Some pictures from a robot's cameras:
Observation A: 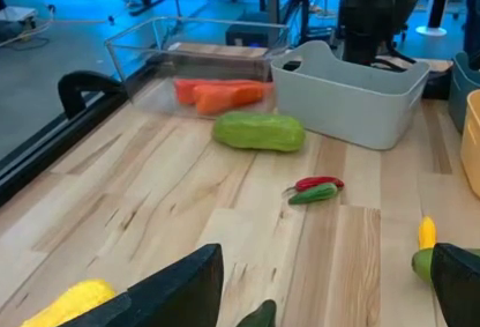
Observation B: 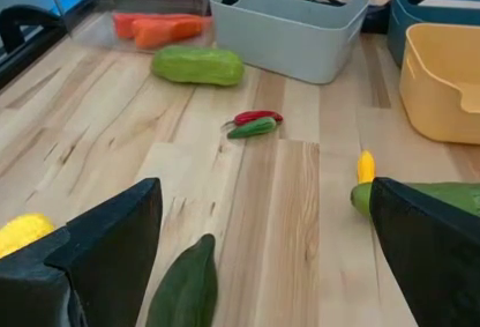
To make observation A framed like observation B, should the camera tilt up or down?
down
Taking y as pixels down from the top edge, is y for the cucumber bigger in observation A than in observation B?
yes
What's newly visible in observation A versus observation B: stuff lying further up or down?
up
